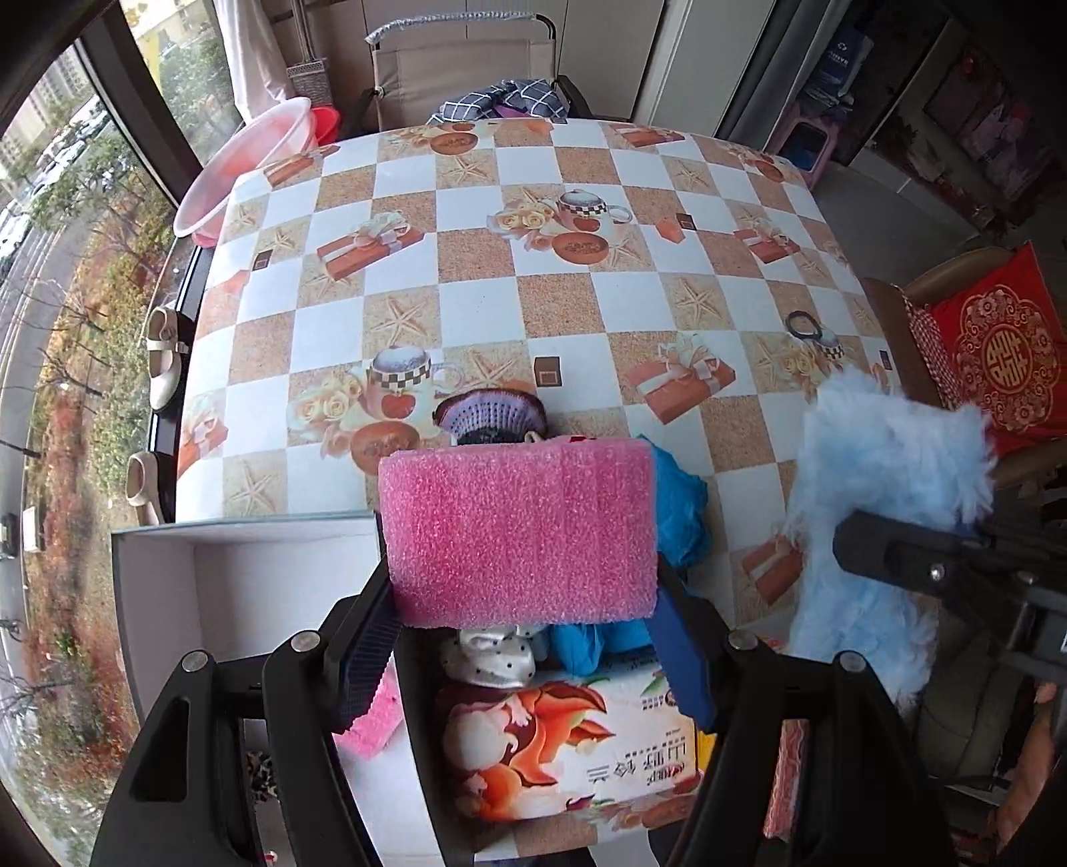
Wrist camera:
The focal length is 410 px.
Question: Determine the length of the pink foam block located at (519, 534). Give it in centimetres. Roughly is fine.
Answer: I'd guess 7 cm.

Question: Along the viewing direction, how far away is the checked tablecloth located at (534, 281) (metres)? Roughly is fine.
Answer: The camera is 0.33 m from the checked tablecloth located at (534, 281).

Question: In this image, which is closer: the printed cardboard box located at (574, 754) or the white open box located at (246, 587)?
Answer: That's the printed cardboard box.

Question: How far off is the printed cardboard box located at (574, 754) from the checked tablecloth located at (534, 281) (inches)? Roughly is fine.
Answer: They're about 14 in apart.

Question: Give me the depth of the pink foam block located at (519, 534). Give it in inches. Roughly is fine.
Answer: Its depth is about 4 in.

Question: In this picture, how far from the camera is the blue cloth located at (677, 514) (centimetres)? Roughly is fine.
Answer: 23 cm or so.

